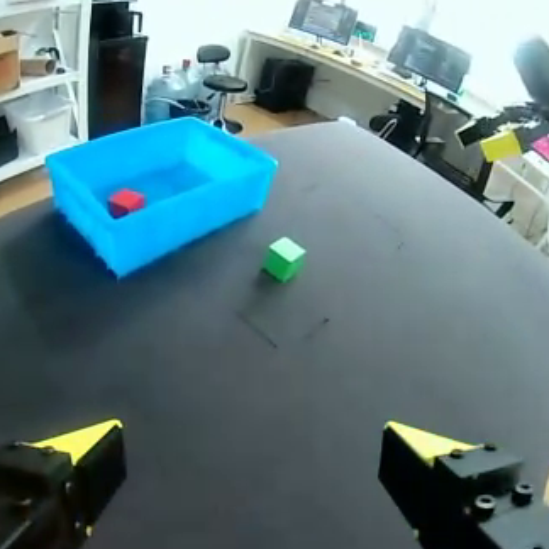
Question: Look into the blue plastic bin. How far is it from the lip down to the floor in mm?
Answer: 66

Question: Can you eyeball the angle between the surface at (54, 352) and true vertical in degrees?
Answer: 90

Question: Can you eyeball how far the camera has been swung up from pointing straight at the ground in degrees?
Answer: 48

